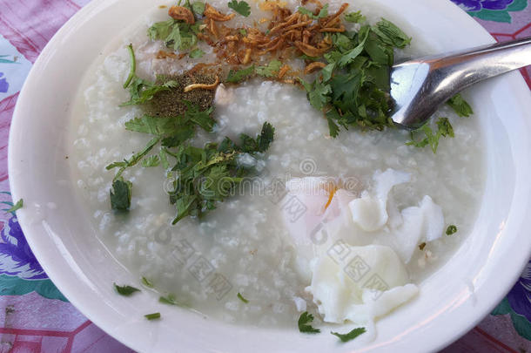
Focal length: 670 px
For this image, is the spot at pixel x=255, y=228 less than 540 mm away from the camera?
yes

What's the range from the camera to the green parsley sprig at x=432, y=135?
Its depth is about 254 mm.

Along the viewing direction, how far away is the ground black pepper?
262 mm.

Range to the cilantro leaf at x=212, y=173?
The cilantro leaf at x=212, y=173 sits about 240 mm away.

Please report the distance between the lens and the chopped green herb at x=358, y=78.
Depth: 254 mm.

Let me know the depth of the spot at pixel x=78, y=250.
Close to 229 mm.

